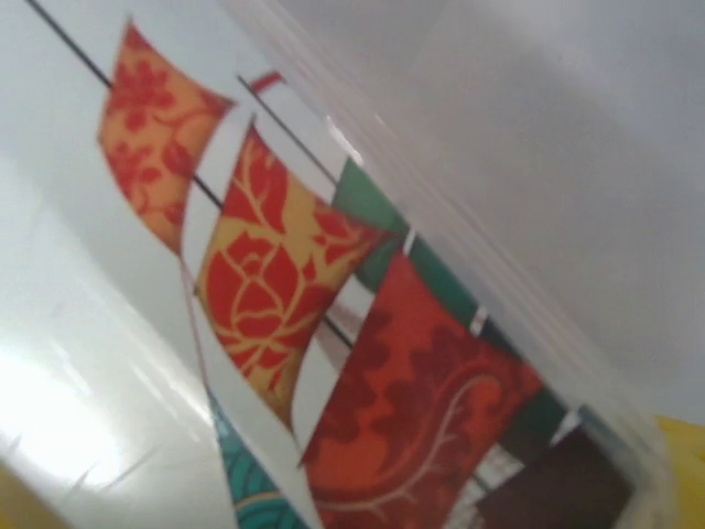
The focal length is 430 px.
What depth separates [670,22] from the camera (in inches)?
4.09

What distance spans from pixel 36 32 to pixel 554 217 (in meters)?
0.13

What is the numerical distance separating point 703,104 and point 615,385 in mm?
74

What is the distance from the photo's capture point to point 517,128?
0.340ft

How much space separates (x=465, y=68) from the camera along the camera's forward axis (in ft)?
0.33

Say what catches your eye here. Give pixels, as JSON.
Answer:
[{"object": "floral-label bottle", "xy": [310, 288]}]

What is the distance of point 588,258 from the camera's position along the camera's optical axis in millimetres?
108

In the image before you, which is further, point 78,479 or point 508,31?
point 508,31

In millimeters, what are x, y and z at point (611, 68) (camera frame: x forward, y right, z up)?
(104, 63, 47)

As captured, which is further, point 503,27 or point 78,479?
point 503,27

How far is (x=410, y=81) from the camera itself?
0.10 metres

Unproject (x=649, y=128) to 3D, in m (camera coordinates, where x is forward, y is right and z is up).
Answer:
(0.106, 0.074, 0.034)

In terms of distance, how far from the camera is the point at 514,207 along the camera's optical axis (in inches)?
4.16

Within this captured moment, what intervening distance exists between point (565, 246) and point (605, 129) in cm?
3.0

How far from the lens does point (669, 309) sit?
0.366 feet

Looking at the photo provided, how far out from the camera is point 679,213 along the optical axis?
10.9 centimetres

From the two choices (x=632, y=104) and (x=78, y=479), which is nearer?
(x=78, y=479)

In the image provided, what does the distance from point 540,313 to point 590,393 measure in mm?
26
